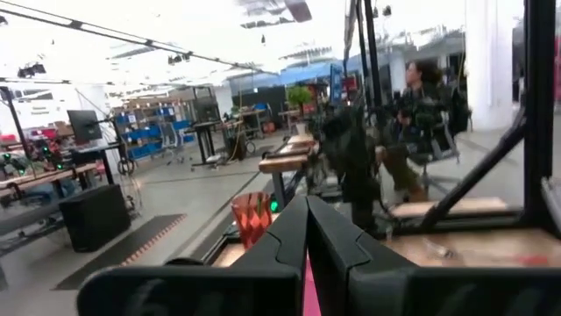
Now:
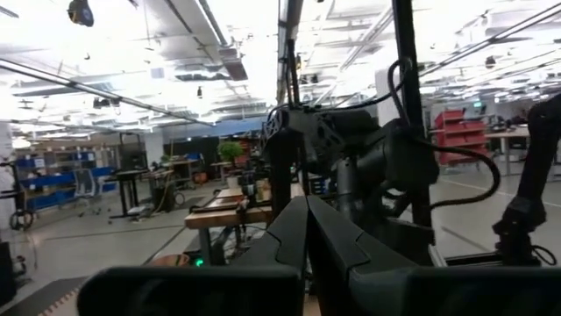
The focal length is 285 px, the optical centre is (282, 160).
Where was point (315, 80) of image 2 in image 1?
[388, 12]
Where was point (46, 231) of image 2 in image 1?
[144, 176]
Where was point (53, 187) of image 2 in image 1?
[144, 139]
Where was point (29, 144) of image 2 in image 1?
[122, 103]
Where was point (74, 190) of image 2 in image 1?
[161, 142]
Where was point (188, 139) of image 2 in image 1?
[255, 90]
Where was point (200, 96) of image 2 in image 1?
[264, 44]
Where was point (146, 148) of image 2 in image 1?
[217, 101]
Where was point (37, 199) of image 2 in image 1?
[134, 150]
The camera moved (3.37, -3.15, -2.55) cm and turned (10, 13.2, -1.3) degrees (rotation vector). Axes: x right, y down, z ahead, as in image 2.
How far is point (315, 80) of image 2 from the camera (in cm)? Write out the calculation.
Match in image 1: (388, 12)
Lens distortion: small
With the camera's turn undone = (388, 12) rotated by (-10, -13.2, 1.3) degrees = (316, 78)
Shift in y = 78 - 80 = -2 px, too small to triangulate
Depth ≈ 552.8 cm
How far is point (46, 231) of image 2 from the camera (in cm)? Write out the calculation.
Match in image 1: (144, 176)
Lens distortion: small
With the camera's turn undone = (144, 176) rotated by (-10, -13.2, 1.3) degrees = (44, 229)
Shift in x = 44 - 46 = -2 px, too small to triangulate
Depth ≈ 495.9 cm
